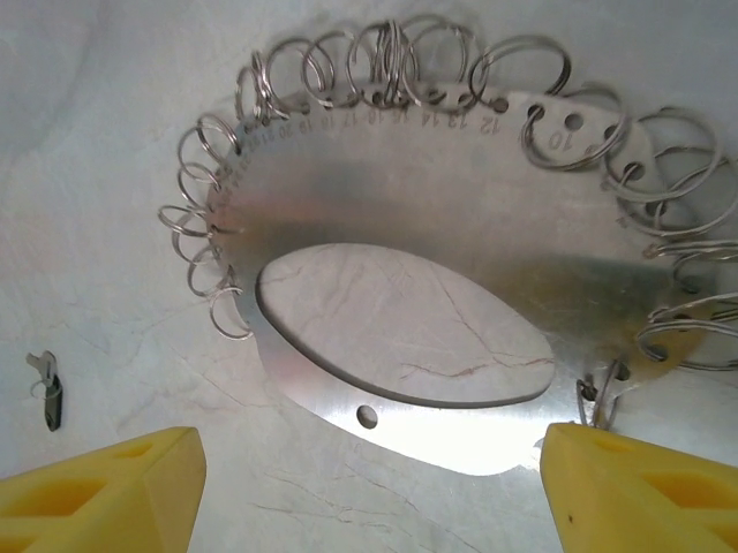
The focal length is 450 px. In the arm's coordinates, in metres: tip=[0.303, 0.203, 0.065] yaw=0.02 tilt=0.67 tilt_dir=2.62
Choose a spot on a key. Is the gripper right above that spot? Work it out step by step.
Key: at (49, 395)
Where the gripper would land: (472, 372)
Gap right in the image ~ -0.326 m
Gap up in the image ~ -0.081 m
Image right, in the arm's axes = (cos(yaw), sin(yaw)) = (cos(0.02), sin(0.02)) = (1.000, 0.020)
Image up, in the arm's axes = (-sin(yaw), cos(yaw)) = (-0.020, 1.000)
Move = gap right * image right + gap up * image up = -0.326 * (1.000, 0.020) + (-0.081) * (-0.020, 1.000) = (-0.324, -0.088) m
New position = tip + move = (0.303, 0.203) + (-0.324, -0.088) = (-0.021, 0.115) m
Length of the move = sqrt((-0.324)**2 + (-0.088)**2) = 0.336 m
Lined up (within 0.02 m)? 0.336 >= 0.02, so no
